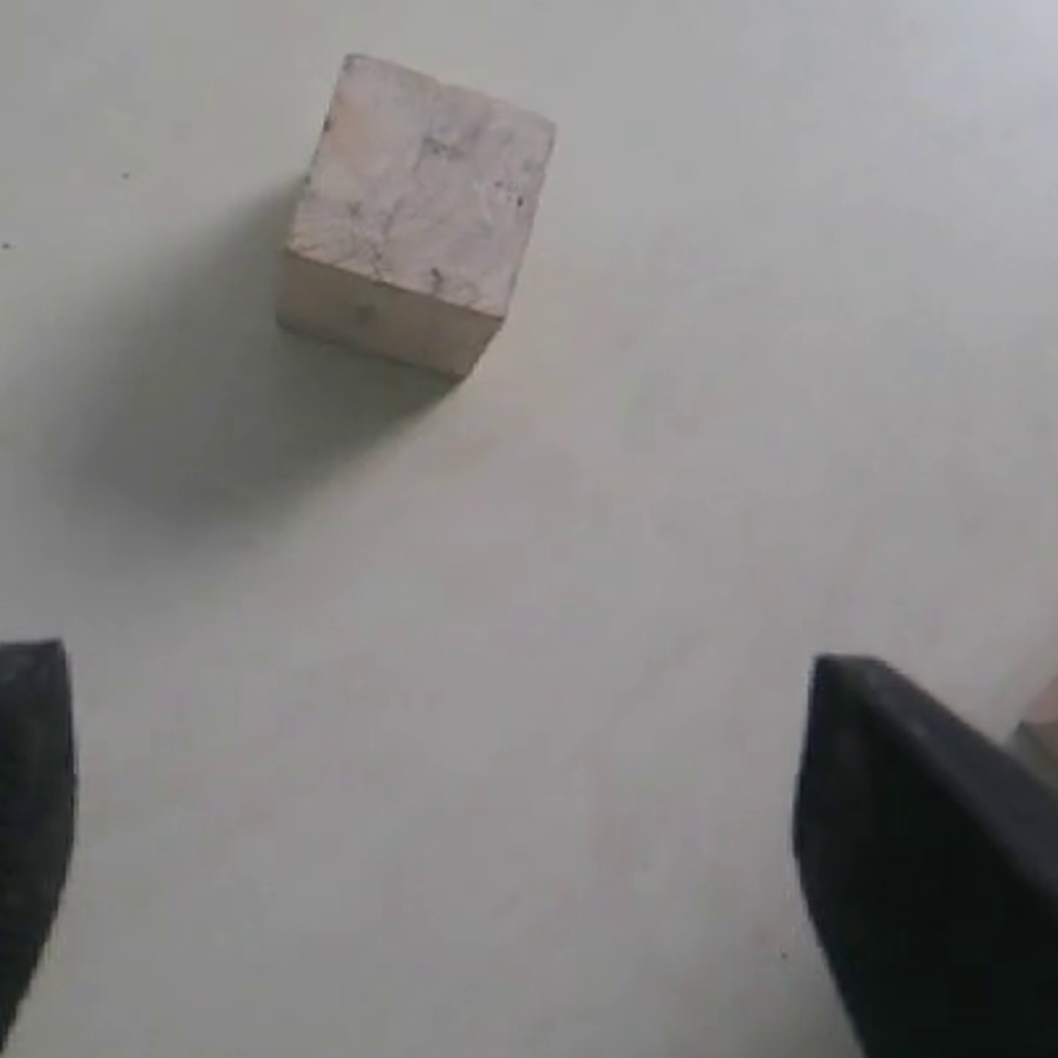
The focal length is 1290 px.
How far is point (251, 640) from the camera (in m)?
0.23
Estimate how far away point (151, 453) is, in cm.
23.7
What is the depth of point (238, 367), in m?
0.24
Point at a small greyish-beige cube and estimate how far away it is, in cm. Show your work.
Position in the image: (411, 222)
Edge pixels: (374, 352), (455, 88)
Apparent size = √((455 - 374)² + (352 - 88)²) = 276 px
Actual size ≈ 5.0 cm
Depth = focal length × actual size / apparent size = 1290 × 5.0 / 276 = 23.4 cm
